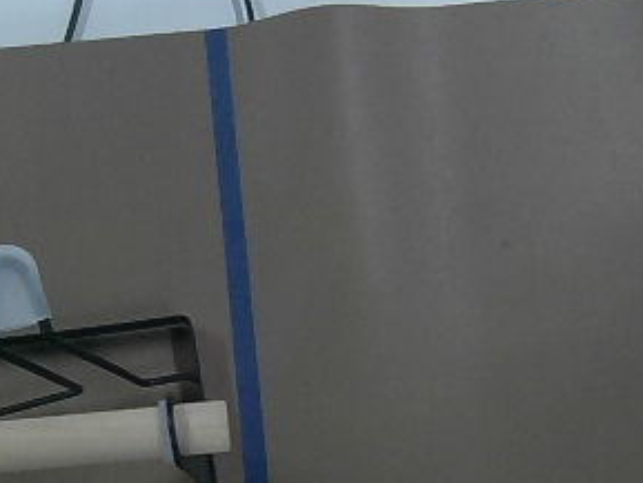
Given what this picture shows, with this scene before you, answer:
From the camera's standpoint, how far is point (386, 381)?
45.0 cm

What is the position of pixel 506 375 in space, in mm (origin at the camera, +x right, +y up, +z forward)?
(80, -58, 454)

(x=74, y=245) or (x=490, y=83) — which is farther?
(x=490, y=83)

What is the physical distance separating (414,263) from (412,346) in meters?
0.04

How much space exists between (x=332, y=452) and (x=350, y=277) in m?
0.08

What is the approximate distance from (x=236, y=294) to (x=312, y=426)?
0.220ft

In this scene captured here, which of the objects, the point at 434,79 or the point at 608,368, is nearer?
the point at 608,368

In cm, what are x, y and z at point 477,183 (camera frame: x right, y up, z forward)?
(6.9, 2.5, 47.7)

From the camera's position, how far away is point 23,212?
18.07 inches

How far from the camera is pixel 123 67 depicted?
18.93 inches

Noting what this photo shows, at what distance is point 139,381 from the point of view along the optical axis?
43.9 centimetres

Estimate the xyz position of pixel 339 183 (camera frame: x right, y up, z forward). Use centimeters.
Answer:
(0.8, 2.6, 47.2)

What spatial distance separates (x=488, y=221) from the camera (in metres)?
0.47

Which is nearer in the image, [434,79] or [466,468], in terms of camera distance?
[466,468]

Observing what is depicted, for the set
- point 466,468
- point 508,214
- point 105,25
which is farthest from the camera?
point 105,25

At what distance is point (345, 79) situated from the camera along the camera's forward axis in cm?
48.4

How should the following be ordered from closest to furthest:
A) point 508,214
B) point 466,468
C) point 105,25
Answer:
point 466,468
point 508,214
point 105,25

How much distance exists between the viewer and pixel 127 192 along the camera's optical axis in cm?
46.5

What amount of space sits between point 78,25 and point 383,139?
8.70 inches

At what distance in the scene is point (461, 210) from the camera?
47.3 cm

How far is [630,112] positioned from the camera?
491 mm

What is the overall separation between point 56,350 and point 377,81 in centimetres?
18.9

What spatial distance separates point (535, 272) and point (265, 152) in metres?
0.13
